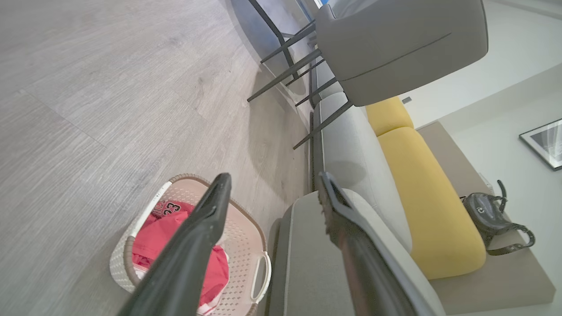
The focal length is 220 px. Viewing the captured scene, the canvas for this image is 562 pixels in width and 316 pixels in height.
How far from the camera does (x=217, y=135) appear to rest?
30.81 inches

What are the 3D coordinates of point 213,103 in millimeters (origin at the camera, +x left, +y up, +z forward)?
(263, 217, 839)

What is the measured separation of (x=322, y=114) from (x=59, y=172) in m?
1.420

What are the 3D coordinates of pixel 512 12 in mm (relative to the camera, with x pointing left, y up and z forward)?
(-2797, 1750, 2369)

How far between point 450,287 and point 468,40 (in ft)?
4.692

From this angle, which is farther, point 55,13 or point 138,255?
point 55,13

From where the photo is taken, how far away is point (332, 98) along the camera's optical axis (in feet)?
5.440

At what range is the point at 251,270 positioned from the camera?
508mm

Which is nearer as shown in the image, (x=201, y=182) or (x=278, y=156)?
(x=201, y=182)

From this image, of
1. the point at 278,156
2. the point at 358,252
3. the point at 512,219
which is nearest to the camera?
the point at 358,252

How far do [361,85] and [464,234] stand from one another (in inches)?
42.86

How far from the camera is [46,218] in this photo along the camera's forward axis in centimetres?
35.3

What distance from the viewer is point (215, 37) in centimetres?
103.4

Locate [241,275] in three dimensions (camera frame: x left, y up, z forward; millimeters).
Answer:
(92, -273, 511)

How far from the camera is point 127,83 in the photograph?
1.897 ft

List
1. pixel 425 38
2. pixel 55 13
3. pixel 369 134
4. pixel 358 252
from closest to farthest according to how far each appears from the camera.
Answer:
pixel 358 252, pixel 55 13, pixel 425 38, pixel 369 134

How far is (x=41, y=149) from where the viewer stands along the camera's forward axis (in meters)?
0.381

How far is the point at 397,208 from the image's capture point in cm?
111.2

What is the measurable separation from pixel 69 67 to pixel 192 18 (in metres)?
0.636

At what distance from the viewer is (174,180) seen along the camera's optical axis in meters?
0.426

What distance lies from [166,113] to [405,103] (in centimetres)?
270.4

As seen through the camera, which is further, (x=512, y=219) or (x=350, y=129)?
(x=512, y=219)

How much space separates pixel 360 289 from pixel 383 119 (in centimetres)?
221.3
